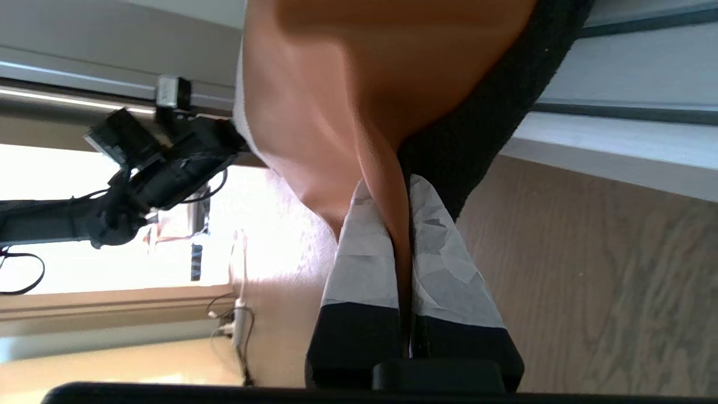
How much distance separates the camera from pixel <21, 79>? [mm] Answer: 489 mm or so.
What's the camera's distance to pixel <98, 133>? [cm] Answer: Somewhere near 45.1 cm.
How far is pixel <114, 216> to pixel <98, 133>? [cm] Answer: 10.4 cm
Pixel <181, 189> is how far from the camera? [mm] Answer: Depth: 476 mm.
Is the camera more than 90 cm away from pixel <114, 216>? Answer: No.
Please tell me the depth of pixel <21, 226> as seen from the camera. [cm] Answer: Roughly 44.7 cm from the viewpoint.
